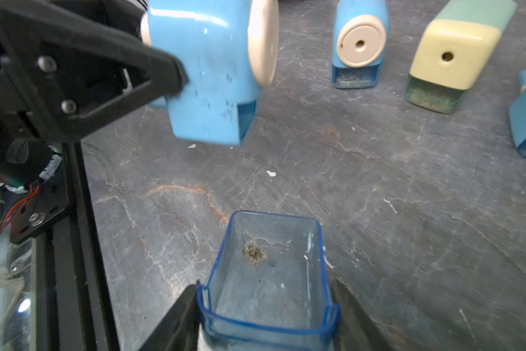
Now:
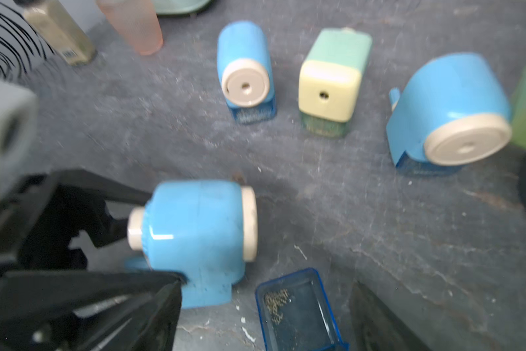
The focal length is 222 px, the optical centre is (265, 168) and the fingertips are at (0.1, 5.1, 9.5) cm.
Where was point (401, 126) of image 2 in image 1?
out of view
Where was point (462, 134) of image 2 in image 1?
out of view
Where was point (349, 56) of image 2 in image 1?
[488, 17]
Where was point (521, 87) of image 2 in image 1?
out of view
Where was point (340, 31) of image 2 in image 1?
out of view
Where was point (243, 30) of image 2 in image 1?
out of view
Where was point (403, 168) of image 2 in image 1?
out of view
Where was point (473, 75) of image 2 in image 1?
out of view
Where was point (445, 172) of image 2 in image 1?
out of view
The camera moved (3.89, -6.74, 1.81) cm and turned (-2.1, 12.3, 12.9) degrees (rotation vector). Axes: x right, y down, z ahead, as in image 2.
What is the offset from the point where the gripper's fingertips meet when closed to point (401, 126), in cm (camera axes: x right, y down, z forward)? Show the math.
In image 1: out of view, so can't triangulate
Depth ≈ 20.2 cm
Right of the camera ≈ 12.4 cm
Down from the camera ≈ -3.5 cm
Offset = (right, down, depth) - fingertips = (12.4, -3.5, 20.2) - (0.1, 5.1, 9.5) = (12.3, -8.6, 10.7) cm
If I closed now, would that point be between the fingertips? no
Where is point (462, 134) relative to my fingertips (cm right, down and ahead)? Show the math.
In image 1: out of view, so can't triangulate
Depth ≈ 15.2 cm
Right of the camera ≈ 13.6 cm
Down from the camera ≈ -2.2 cm
Offset = (right, down, depth) - fingertips = (13.6, -2.2, 15.2) - (0.1, 5.1, 9.5) = (13.5, -7.3, 5.7) cm
If I closed now, would that point be between the fingertips? no
